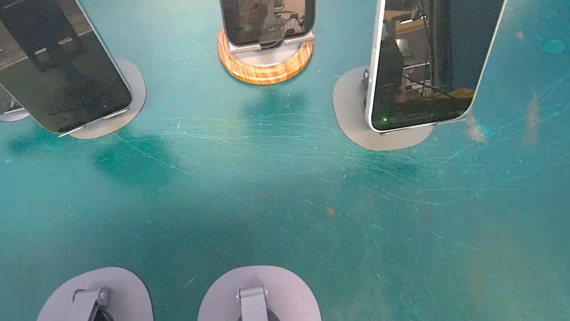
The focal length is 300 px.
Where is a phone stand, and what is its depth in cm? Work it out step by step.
Pixel: (258, 65)
Edges: (219, 55), (310, 59)
Apparent size = sqrt((310 - 219)^2 + (59 - 55)^2) = 91 px
True size: about 8.4 cm
Distance = focal length * true size / apparent size = 300 * 8.4 / 91 = 27.7 cm
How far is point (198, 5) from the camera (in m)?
0.315
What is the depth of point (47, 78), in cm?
19.4
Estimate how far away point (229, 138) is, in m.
0.249
